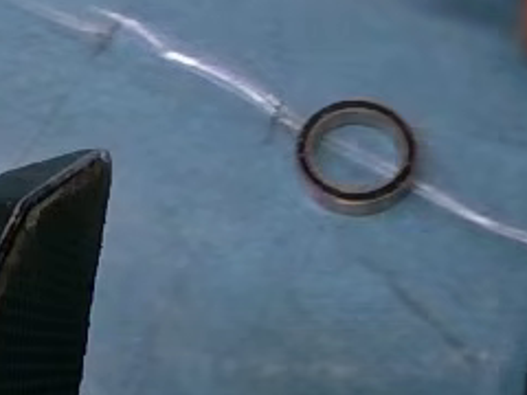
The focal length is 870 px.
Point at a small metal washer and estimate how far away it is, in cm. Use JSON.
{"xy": [354, 113], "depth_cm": 15.0}
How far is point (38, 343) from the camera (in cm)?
7.7
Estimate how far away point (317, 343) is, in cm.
13.0
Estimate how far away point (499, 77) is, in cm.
15.4
